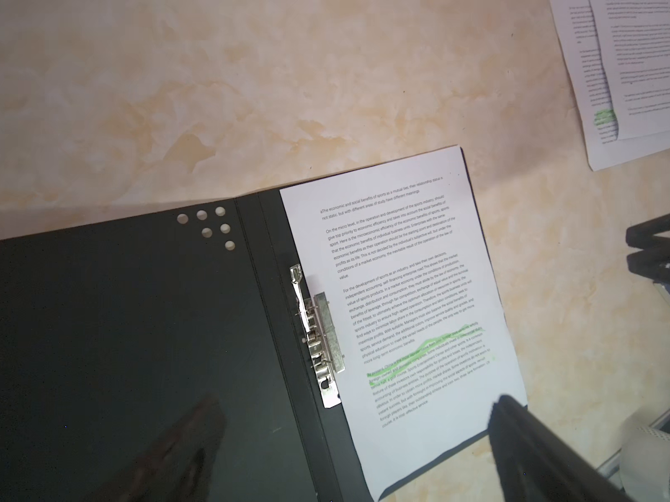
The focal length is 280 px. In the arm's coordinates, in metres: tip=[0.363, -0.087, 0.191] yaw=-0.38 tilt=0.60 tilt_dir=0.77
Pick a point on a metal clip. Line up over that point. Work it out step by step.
Metal clip: at (319, 343)
Going straight down, the gripper lands at: (303, 324)
Offset right in the picture ≈ 0.016 m
Offset up in the picture ≈ -0.018 m
Picture right, in the arm's axes = (cos(yaw), sin(yaw)) = (cos(-0.38), sin(-0.38)) = (0.929, -0.371)
Picture up, in the arm's axes = (-sin(yaw), cos(yaw)) = (0.371, 0.929)
Move = offset right * picture right + offset up * picture up = 0.016 * (0.929, -0.371) + (-0.018) * (0.371, 0.929) = (0.008, -0.023) m
New position = tip + move = (0.363, -0.087) + (0.008, -0.023) = (0.371, -0.110) m
Length of the move = sqrt(0.008^2 + (-0.023)^2) = 0.024 m
Lined up already (within 0.02 m)? 0.024 >= 0.02, so no
